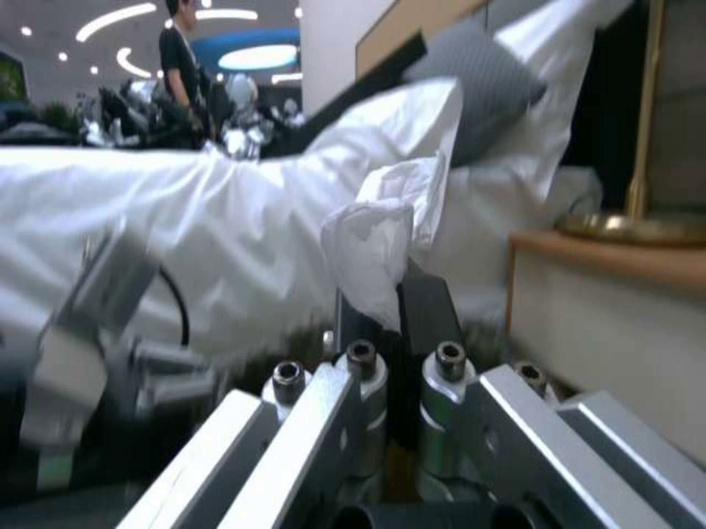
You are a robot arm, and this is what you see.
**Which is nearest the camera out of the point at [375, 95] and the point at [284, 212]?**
point at [284, 212]

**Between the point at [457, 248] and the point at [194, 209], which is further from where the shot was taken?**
point at [457, 248]

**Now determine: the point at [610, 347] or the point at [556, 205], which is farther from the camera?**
point at [556, 205]

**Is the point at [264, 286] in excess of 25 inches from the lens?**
No

